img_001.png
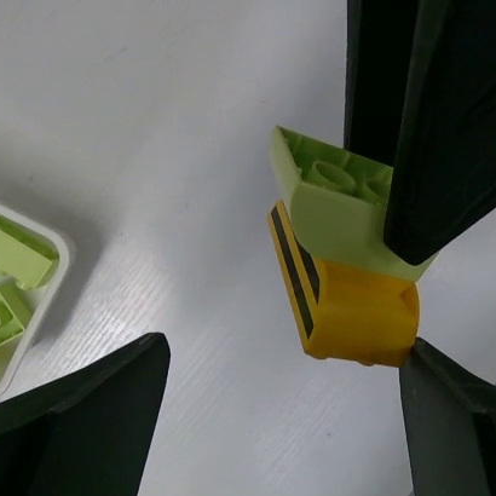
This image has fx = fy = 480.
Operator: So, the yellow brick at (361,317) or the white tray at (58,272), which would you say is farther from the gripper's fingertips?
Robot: white tray
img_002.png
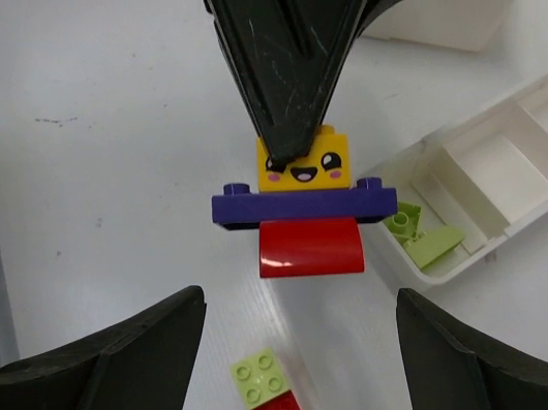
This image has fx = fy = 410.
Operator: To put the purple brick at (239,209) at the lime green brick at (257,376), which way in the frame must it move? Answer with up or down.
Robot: down
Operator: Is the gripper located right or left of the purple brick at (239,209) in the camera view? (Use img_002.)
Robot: right
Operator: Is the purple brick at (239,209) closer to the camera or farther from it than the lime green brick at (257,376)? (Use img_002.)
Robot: closer
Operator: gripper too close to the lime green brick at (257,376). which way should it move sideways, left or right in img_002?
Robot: right
